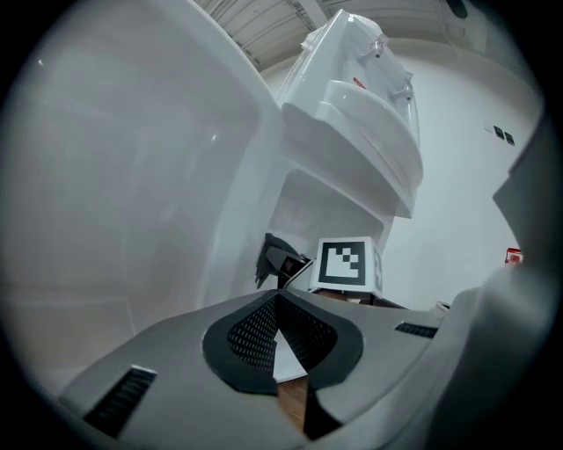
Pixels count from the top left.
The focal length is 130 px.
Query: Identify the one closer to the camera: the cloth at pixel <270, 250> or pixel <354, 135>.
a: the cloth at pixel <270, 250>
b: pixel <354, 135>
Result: b
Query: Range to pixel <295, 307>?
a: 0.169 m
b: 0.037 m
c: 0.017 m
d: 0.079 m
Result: d
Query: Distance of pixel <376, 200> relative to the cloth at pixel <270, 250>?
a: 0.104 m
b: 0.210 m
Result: b
